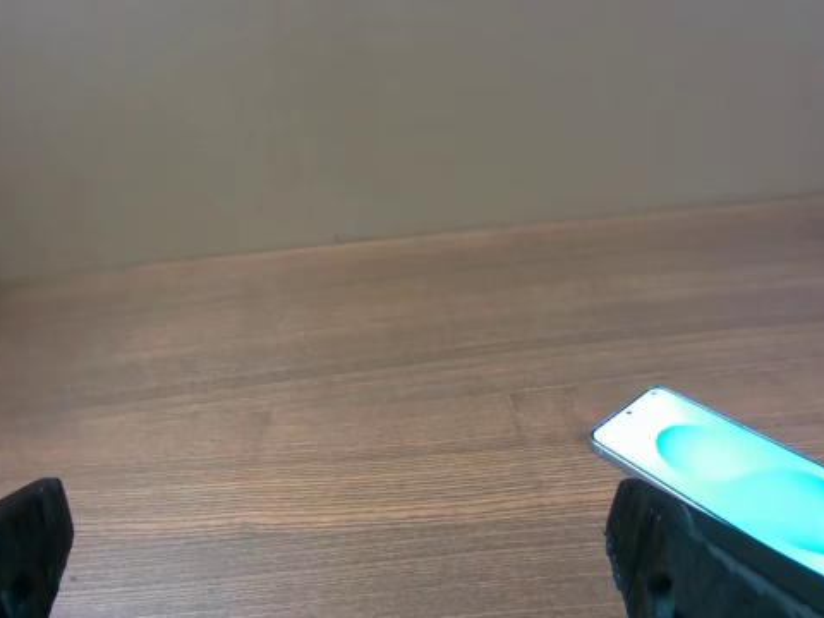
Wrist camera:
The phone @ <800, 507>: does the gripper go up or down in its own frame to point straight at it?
down
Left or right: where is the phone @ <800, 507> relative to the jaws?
right
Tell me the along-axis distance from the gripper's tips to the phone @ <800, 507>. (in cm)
12.6 cm
